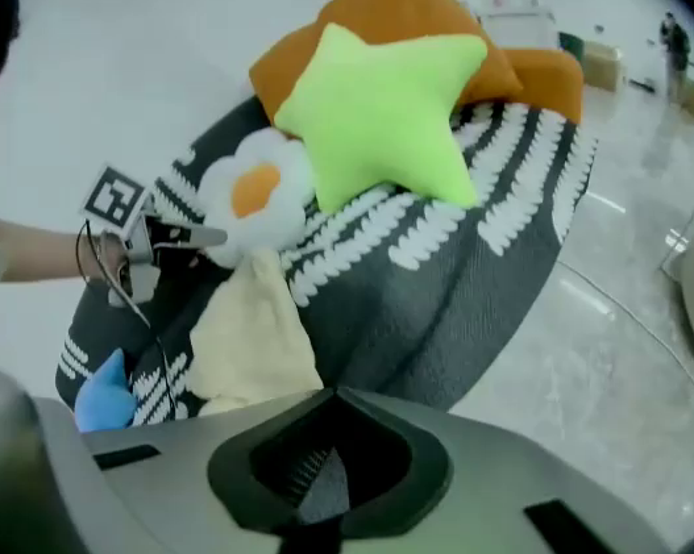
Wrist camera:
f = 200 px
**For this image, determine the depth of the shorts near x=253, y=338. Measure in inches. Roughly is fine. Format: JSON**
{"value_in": 9}

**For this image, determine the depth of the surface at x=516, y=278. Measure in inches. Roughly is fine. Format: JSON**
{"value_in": 7}

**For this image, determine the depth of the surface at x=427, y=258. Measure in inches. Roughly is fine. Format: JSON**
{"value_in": 8}

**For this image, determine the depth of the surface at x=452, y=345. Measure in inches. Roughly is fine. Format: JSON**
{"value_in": 6}

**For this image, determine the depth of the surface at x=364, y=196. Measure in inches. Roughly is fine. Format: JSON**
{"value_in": 13}

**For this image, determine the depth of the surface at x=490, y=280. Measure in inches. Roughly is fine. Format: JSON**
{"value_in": 7}

